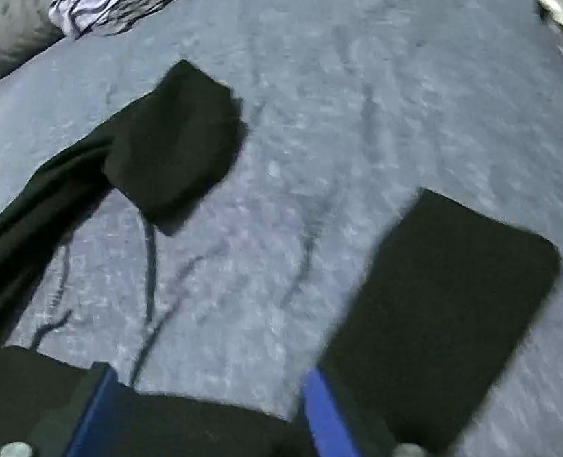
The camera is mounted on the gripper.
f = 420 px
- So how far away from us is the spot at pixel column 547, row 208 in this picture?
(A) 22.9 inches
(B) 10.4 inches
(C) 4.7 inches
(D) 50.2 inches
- (B)
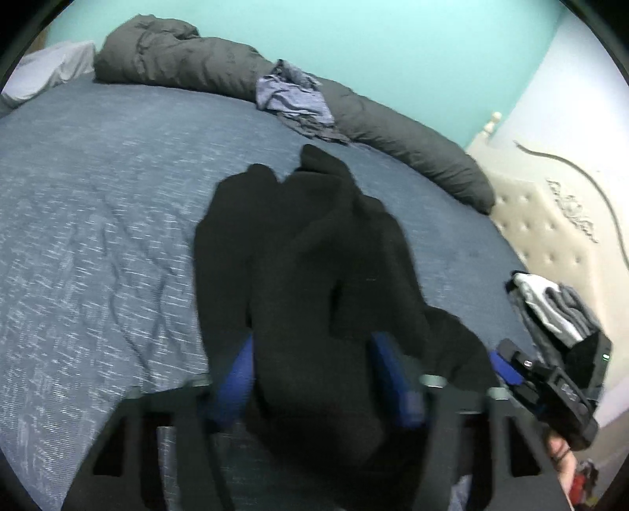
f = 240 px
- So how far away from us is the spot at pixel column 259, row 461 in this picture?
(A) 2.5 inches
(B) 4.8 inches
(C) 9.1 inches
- (B)
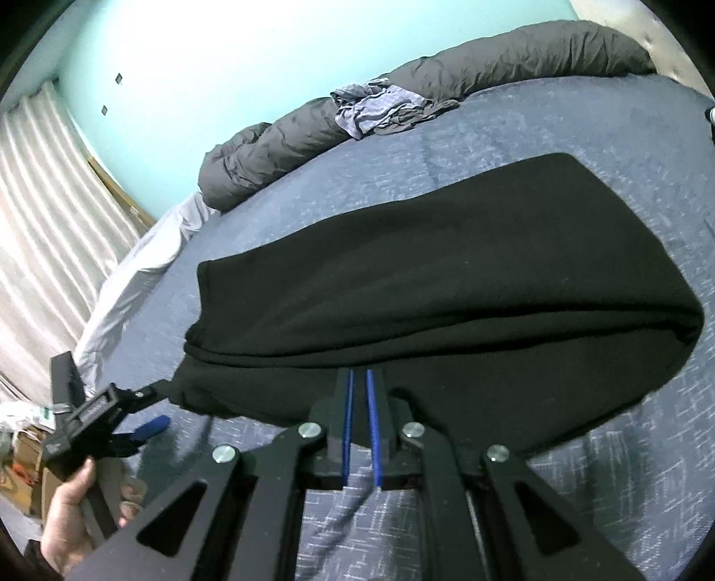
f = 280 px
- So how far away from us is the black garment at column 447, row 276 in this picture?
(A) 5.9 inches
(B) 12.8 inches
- (A)
